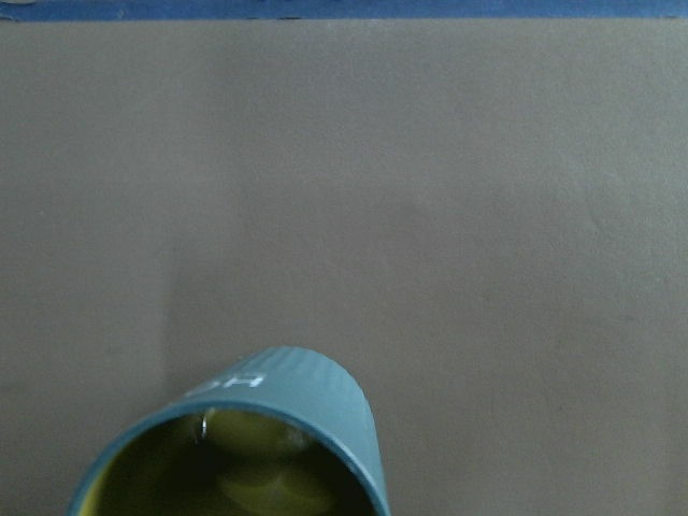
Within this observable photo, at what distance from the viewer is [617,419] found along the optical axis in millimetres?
228

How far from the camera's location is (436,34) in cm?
23.5

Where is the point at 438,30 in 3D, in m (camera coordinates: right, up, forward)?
(0.044, 0.107, 0.235)

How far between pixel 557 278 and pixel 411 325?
71 mm

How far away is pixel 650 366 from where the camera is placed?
0.228 m

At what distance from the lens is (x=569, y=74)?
232 mm

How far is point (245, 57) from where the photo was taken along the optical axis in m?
0.237

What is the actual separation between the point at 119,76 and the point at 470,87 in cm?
16.8

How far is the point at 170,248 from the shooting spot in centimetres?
23.5

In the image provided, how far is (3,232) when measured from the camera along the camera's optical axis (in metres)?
0.237

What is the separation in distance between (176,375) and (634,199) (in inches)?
9.00

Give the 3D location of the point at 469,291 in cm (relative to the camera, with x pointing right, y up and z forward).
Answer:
(5.8, -1.7, 23.1)

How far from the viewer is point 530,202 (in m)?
0.231

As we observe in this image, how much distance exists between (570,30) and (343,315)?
0.171 meters

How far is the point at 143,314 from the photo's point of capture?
0.769 feet

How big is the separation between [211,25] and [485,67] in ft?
0.434

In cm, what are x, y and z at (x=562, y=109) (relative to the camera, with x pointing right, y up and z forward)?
(10.2, 6.9, 23.2)

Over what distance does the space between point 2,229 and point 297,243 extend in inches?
5.59
